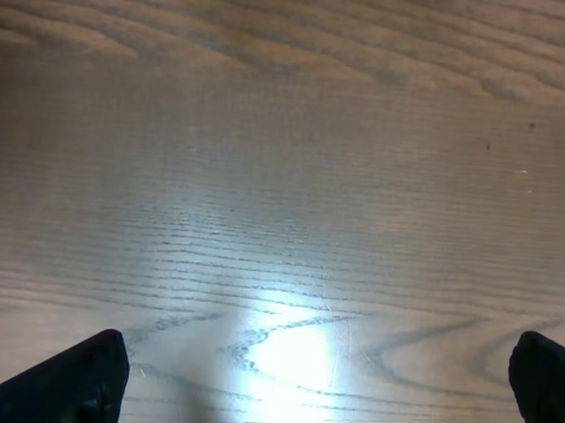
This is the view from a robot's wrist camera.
**Question:** Camera-to-spot at (389, 344) range (centimeters)? Leave out the unit.
**Answer:** 33.0

**Question:** Does the spot at (131, 265) fall at a range of less than 66 cm from the camera? (yes/no)
**Answer:** Yes.

**Question:** Determine the distance from the spot at (523, 203) to the spot at (418, 371). I need it in centimeters. Leave out the unit.
**Answer:** 16.7

**Question:** i need the depth for the spot at (523, 203)
I need it in centimeters. Leave out the unit.
**Answer:** 30.7

**Question:** Please identify which of the spot at (378, 111) and the spot at (418, 371) is nearest the camera.
**Answer:** spot at (378, 111)

**Question:** How far back from the lens is the spot at (301, 271) (centimeters)? Leave out the unit.
**Answer:** 31.1

**Question:** Let me know the depth of the spot at (24, 171). I need it in centimeters. Leave out the unit.
**Answer:** 28.4

**Question:** how far is the spot at (389, 344) from the spot at (378, 111) in real life
I need it in centimeters. Leave out the unit.
**Answer:** 19.0

